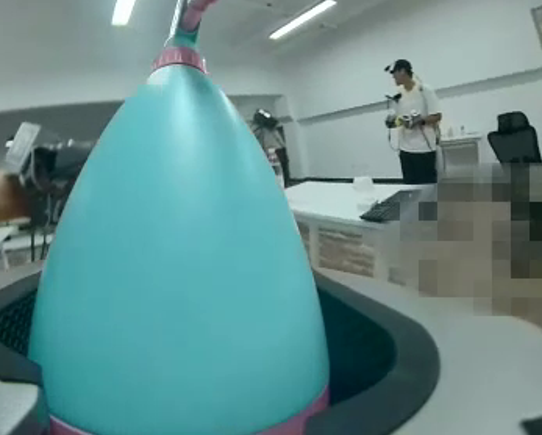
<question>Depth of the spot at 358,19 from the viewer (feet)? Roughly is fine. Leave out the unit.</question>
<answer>15</answer>
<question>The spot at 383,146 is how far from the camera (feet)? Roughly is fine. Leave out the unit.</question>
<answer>19</answer>
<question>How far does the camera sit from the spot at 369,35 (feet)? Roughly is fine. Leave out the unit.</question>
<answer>15</answer>
